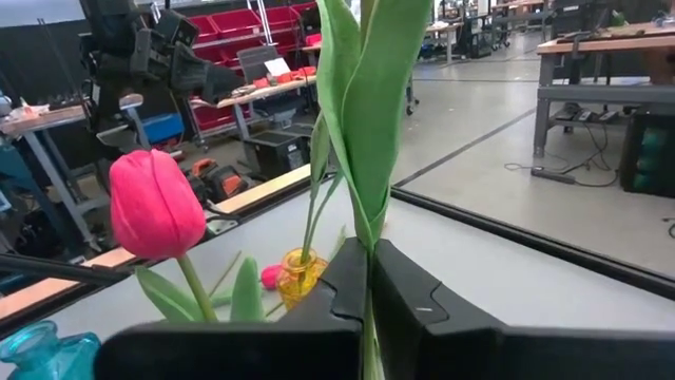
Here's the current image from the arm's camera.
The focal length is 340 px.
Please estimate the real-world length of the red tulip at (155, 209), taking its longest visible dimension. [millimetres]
45 mm

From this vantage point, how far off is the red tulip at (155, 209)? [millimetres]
132 mm

